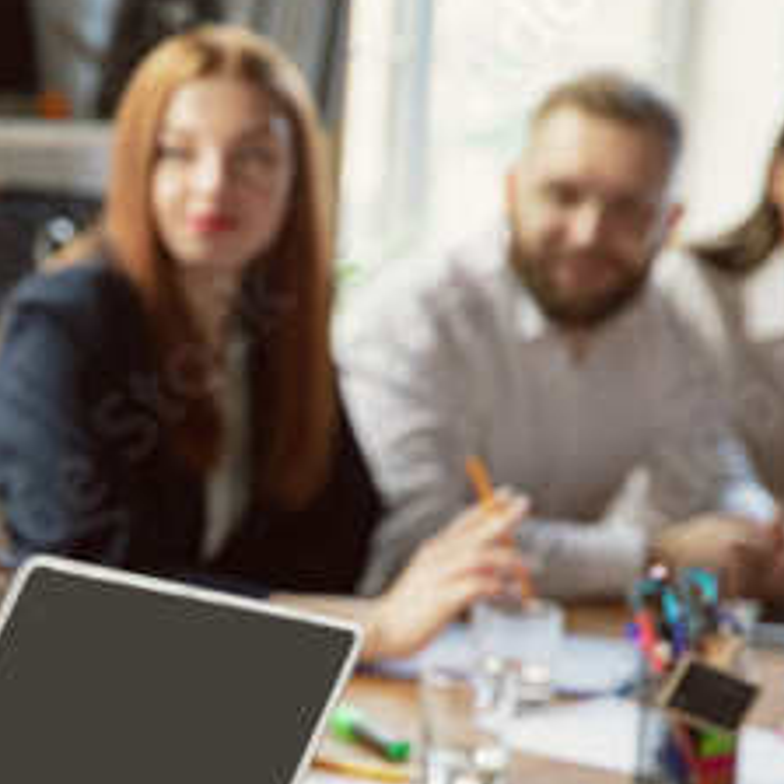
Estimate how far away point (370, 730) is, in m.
1.893
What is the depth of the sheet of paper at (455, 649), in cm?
226.2
